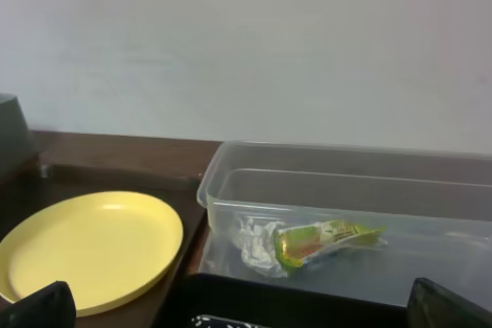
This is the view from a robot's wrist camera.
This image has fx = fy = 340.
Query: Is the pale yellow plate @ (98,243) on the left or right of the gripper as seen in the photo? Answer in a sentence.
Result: The pale yellow plate @ (98,243) lies to the gripper's left.
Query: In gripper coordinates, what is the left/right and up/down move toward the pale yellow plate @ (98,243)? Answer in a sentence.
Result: The sideways and vertical offset from the gripper's axis to the pale yellow plate @ (98,243) is 5.8 inches left and 5.4 inches down.
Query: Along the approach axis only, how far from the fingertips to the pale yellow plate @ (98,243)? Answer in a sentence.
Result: The along-axis distance from the fingertips to the pale yellow plate @ (98,243) works out to 9.3 inches.
